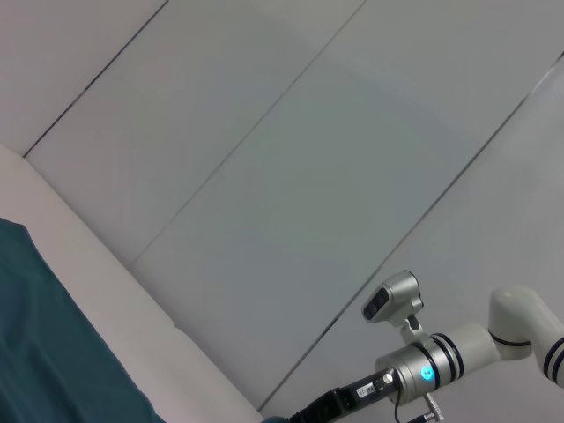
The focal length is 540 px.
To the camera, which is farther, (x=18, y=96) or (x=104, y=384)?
(x=18, y=96)

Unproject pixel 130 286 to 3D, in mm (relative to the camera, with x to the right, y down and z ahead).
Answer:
(-259, 128, 962)

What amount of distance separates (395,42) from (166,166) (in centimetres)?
51.9

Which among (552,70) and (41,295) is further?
(552,70)

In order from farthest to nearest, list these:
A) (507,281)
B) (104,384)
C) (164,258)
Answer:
(164,258) → (507,281) → (104,384)

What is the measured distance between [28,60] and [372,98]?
0.688 metres

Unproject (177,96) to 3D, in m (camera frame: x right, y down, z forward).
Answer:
(-0.210, -0.255, 1.153)

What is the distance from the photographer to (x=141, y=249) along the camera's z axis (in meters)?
1.080

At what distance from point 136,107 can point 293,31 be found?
14.73 inches

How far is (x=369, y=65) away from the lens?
1.045 m

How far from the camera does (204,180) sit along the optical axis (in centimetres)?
108.5

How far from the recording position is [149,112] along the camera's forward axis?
1164 millimetres

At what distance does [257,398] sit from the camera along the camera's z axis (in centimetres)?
91.8

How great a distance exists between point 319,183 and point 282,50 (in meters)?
0.305

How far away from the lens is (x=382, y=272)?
36.45 inches

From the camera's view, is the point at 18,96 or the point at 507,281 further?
the point at 18,96

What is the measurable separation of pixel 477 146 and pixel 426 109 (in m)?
0.114

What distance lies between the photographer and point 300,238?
0.988 m

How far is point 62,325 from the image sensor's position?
0.567m

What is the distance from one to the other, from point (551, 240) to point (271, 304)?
47.2 cm

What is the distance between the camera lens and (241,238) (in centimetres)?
102.3

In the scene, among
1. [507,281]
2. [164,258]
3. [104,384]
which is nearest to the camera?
[104,384]

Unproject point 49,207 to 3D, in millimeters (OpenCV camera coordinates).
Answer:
(-422, -14, 1011)
